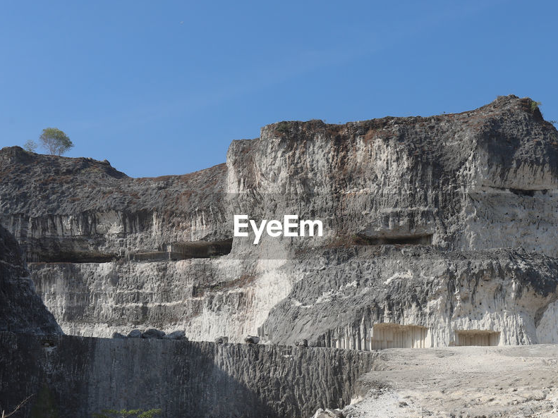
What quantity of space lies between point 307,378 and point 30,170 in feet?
104

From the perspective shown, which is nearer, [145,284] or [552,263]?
[552,263]

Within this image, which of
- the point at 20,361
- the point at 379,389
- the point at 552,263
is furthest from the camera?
the point at 552,263

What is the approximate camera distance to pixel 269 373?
2626cm

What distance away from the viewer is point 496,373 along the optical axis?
2206 centimetres

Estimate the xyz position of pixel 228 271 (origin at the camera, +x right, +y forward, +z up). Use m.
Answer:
(-2.43, 43.95, -3.06)

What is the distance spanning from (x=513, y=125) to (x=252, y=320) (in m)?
15.5

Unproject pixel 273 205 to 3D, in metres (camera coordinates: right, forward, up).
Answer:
(-0.27, 44.26, 0.17)

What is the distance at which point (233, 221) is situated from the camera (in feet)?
150

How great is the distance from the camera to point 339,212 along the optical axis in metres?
42.5

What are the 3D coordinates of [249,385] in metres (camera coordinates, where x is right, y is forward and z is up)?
(-0.86, 26.27, -5.16)

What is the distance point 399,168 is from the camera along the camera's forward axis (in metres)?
41.7

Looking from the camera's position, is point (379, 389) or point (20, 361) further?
point (20, 361)

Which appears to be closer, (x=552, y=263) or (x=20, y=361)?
(x=20, y=361)

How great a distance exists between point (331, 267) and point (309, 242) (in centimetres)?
331

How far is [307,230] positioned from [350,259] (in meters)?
3.61

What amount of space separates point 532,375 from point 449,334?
11903mm

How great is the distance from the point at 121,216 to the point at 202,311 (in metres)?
8.53

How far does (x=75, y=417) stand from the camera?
25577 mm

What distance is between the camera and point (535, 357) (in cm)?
2376

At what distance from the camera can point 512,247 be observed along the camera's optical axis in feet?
133

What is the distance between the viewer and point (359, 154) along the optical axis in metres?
42.9

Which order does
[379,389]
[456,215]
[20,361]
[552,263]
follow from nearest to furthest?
[379,389] < [20,361] < [552,263] < [456,215]
